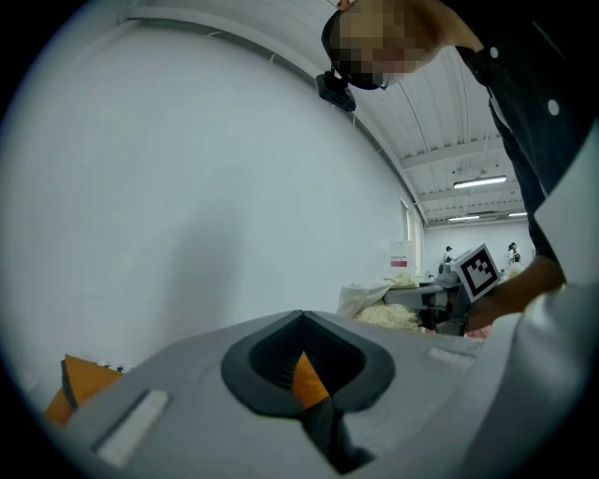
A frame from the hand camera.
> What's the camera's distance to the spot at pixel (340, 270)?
91.6 centimeters.
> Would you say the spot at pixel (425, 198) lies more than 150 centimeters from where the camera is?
Yes.
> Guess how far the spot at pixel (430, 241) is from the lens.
387.1 centimeters.
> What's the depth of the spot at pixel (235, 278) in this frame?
52.1 centimeters.
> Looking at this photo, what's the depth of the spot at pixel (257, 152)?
60.4 centimeters.
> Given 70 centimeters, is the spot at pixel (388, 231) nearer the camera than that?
No.
